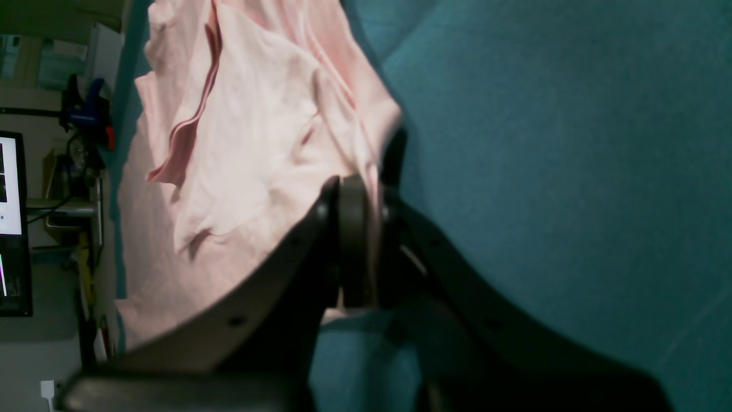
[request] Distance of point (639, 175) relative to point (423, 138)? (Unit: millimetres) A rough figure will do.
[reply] roughly 78 millimeters
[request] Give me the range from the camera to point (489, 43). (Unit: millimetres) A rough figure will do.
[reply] roughly 125 millimeters
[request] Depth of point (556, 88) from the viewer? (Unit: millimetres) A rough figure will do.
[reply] roughly 109 millimeters
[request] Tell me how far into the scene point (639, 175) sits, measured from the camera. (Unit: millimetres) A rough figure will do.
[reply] roughly 93 millimeters
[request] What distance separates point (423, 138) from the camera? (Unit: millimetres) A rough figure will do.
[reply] roughly 144 millimeters
